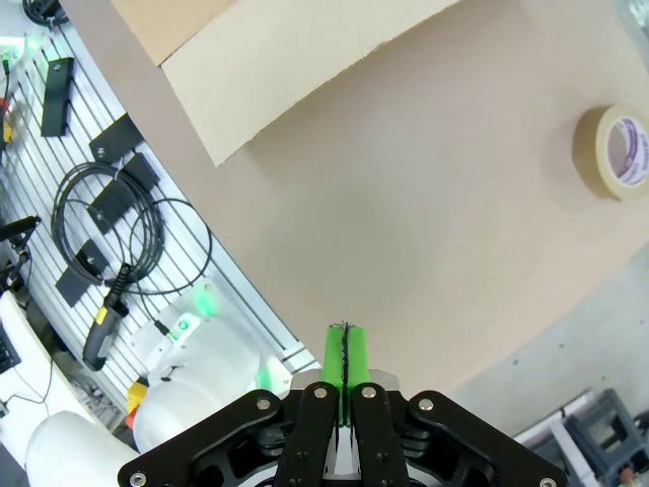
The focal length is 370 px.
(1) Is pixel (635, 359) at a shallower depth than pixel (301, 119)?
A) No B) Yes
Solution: A
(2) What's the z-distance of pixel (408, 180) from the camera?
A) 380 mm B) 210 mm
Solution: A
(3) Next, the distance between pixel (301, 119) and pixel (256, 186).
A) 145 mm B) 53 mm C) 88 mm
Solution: C
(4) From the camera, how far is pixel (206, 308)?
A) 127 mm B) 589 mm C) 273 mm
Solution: B
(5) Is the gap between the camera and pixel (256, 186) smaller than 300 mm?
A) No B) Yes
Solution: A
